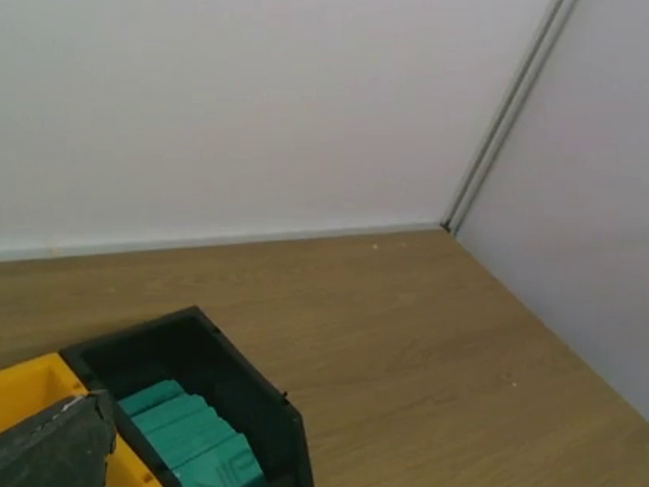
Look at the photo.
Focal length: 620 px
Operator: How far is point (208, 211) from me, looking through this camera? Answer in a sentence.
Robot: The estimated depth of point (208, 211) from the camera is 76.6 centimetres.
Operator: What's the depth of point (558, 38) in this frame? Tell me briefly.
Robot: The z-distance from the camera to point (558, 38) is 88.2 centimetres.
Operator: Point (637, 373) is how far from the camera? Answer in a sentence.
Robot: The distance between the camera and point (637, 373) comes out to 82.2 centimetres.
